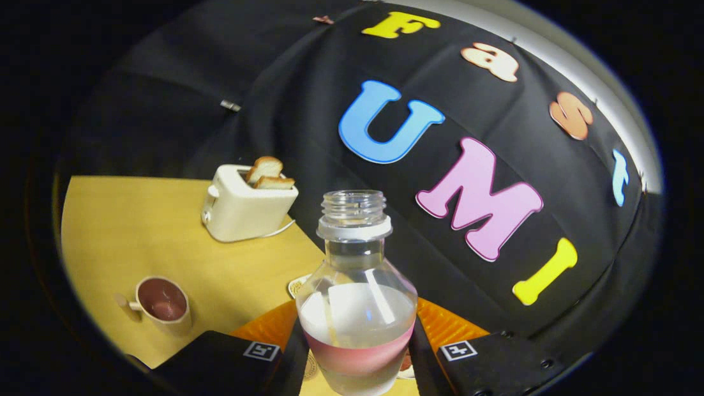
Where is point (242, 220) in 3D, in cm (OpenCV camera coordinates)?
(-24.2, 5.2, 41.6)

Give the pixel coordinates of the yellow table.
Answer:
[140,228]

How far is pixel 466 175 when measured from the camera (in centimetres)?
53.6

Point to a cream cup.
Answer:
[163, 304]

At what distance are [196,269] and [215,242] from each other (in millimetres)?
116

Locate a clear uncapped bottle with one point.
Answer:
(357, 299)

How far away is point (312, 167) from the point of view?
0.733 meters

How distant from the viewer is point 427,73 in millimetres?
575

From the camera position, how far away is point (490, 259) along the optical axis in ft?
1.630

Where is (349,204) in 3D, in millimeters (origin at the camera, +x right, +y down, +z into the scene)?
(-1, 3, 88)

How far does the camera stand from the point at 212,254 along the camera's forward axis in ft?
1.280

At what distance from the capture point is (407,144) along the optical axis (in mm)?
604

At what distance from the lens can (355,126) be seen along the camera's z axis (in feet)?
2.199

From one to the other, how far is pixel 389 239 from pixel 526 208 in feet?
1.470

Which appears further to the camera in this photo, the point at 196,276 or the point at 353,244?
the point at 196,276

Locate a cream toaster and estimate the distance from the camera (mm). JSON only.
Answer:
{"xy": [245, 206], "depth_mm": 399}

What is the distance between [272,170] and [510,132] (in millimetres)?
706

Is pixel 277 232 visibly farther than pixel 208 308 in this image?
Yes

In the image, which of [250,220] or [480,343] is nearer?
[480,343]

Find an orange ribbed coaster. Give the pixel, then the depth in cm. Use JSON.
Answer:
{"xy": [452, 324], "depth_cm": 8.4}

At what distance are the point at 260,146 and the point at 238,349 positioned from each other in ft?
3.065

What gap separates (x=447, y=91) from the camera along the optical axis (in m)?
0.553
